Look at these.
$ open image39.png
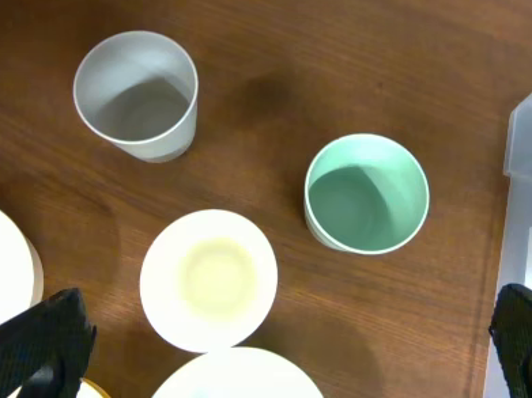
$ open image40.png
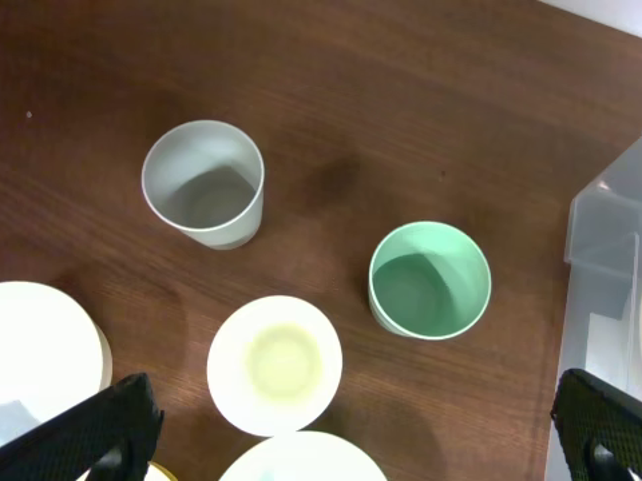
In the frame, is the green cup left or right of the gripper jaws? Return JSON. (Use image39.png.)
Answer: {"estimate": "right"}
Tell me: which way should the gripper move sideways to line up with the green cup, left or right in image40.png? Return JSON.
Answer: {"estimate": "right"}
